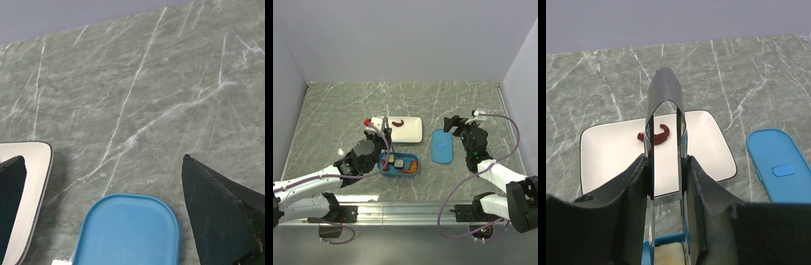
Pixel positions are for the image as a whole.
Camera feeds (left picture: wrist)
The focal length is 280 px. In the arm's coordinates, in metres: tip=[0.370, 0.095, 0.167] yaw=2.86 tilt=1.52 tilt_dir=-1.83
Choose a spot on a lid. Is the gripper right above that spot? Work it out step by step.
Lid: pixel (127, 244)
Going straight down, the gripper lands at: (160, 237)
Gap right in the picture ≈ -0.034 m
Gap up in the picture ≈ -0.002 m
Picture right, in the arm's axes = (cos(yaw), sin(yaw)) = (cos(2.86), sin(2.86)) = (-0.961, 0.278)
Picture up, in the arm's axes = (-sin(yaw), cos(yaw)) = (-0.278, -0.961)
Move = gap right × picture right + gap up × picture up = -0.034 × (-0.961, 0.278) + (-0.002) × (-0.278, -0.961) = (0.033, -0.008) m
New position = tip + move = (0.370, 0.095) + (0.033, -0.008) = (0.403, 0.087) m
Length of the move = √(0.033² + (-0.008)²) = 0.034 m
Lined up (within 0.02 m)? 0.034 ≥ 0.02, so no
